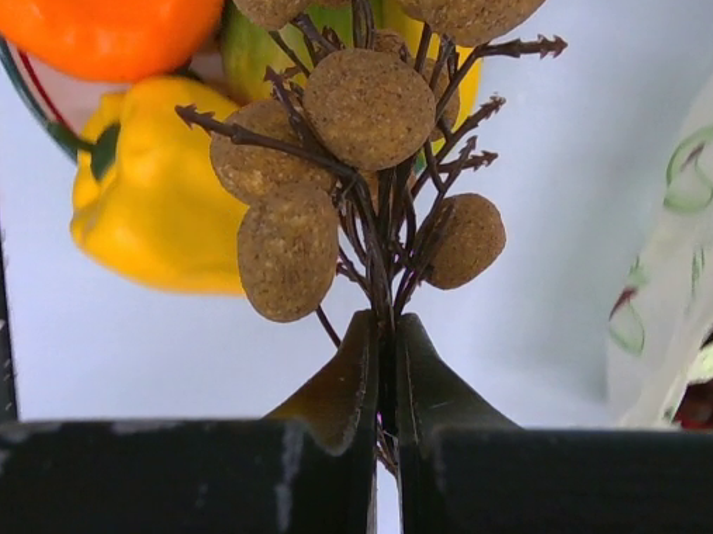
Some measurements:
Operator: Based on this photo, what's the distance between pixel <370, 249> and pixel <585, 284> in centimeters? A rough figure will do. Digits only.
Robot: 29
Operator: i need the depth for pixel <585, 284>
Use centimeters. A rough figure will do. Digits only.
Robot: 37
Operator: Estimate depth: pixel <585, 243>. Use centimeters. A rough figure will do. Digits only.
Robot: 36
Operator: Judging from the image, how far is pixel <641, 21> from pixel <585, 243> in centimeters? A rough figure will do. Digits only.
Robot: 14
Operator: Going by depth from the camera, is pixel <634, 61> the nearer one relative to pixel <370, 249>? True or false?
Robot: false
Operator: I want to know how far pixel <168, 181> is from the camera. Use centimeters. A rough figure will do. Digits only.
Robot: 18
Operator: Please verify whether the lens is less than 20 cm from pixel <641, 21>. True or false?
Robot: false
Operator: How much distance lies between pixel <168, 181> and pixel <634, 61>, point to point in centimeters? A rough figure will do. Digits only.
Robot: 28
